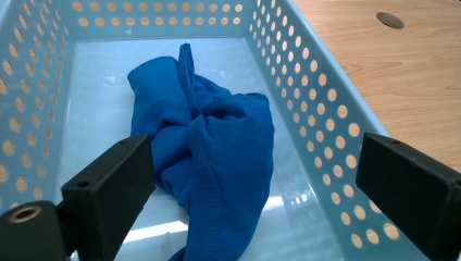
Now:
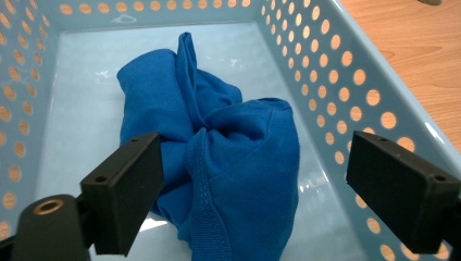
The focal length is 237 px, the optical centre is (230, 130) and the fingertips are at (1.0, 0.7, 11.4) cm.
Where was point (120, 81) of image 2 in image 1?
[130, 81]
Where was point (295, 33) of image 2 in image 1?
[276, 46]
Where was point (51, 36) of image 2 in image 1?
[70, 44]
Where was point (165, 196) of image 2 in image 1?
[169, 169]
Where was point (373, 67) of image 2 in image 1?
[331, 72]
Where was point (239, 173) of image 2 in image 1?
[228, 139]
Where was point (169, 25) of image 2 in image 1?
[170, 38]
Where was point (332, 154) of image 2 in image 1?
[305, 144]
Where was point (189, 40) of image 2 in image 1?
[189, 50]
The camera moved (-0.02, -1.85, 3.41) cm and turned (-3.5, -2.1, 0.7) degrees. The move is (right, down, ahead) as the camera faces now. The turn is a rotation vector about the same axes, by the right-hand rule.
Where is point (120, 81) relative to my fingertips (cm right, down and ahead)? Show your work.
In image 1: (130, 81)
Lens distortion: small
Without the rotation = (130, 81) rotated by (3.5, 2.1, -0.7) degrees = (138, 68)
Shift in x = 138 - 120 = 18 px
Pixels from centre = 138 - 230 = -92 px
Depth = (focal length * move right - pixels from centre * move ahead) / shift = (237 * (-0.02) - (-92) * 3.41) / 18 = (-4.74 - (-313.72)) / 18 = 308.98 / 18 = 17.2 cm
Right of the camera = (x - centre x) * depth / focal length = (120 - 230) * 17.2 / 237 = -8.0 cm
Down from the camera = (y - centre y) * depth / focal length = (81 - 130) * 17.2 / 237 = -3.6 cm
Offset = (right, down, depth) - fingertips = (-8.0, -3.6, 17.2) - (1.0, 0.7, 11.4) = (-9.0, -4.3, 5.8) cm
Would closing now pinch that exact spot? no
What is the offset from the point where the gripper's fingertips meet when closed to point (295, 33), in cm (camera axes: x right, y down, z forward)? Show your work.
In image 1: (276, 46)
Lens distortion: small
Without the rotation = (276, 46) rotated by (3.5, 2.1, -0.7) degrees = (285, 28)
Shift in x = 285 - 295 = -10 px
Pixels from centre = 285 - 230 = 55 px
Depth = (focal length * move right - pixels from centre * move ahead) / shift = (237 * (-0.02) - 55 * 3.41) / (-10) = (-4.74 - 187.55) / (-10) = -192.29 / (-10) = 19.2 cm
Right of the camera = (x - centre x) * depth / focal length = (295 - 230) * 19.2 / 237 = 5.3 cm
Down from the camera = (y - centre y) * depth / focal length = (33 - 130) * 19.2 / 237 = -7.9 cm
Offset = (right, down, depth) - fingertips = (5.3, -7.9, 19.2) - (1.0, 0.7, 11.4) = (4.3, -8.6, 7.8) cm
Would closing now pinch that exact spot? no
